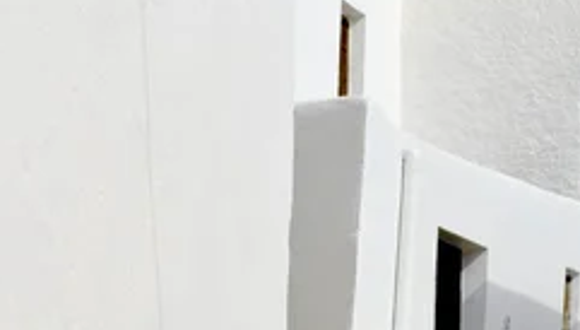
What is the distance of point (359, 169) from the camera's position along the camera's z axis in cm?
1764

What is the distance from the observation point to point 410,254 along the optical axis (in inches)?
730

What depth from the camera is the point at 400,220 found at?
60.9ft

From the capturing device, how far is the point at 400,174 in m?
18.7

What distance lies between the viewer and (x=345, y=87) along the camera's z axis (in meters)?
22.8

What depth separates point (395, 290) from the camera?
1837cm

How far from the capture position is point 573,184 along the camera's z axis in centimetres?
2420

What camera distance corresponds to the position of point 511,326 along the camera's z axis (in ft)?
69.2

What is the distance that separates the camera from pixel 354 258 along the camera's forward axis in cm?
1749
